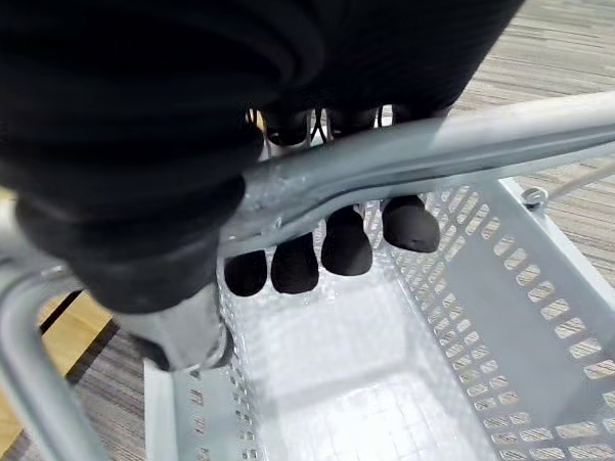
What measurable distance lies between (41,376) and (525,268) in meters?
0.262

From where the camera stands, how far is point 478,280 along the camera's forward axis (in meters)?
0.261

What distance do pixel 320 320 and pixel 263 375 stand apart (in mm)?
91

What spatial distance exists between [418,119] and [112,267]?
0.284 ft

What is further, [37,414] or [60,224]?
[37,414]

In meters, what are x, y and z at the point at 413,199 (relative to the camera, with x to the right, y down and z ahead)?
(0.037, -0.010, 0.109)

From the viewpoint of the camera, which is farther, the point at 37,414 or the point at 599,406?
the point at 599,406

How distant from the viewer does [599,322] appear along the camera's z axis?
0.573 ft

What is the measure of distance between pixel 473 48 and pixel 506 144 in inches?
1.22

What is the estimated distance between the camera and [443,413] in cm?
30.8

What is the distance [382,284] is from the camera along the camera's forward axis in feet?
1.291

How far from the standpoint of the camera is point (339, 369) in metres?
0.338

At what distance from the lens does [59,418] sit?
0.260ft

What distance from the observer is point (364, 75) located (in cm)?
7.1

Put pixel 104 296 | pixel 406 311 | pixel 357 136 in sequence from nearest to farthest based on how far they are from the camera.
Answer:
pixel 104 296 < pixel 357 136 < pixel 406 311

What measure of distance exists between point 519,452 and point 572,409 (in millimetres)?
92

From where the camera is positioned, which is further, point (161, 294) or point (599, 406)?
point (599, 406)

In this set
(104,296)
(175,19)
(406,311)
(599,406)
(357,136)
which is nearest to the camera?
(175,19)

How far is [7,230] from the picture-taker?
6.5 cm

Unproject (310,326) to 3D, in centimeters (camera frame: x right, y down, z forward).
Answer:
(0.4, 11.7, 36.8)

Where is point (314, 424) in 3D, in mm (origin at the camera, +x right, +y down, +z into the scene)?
(7, 200, 309)

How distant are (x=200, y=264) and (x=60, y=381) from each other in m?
0.061

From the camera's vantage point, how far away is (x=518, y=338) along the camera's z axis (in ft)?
0.770
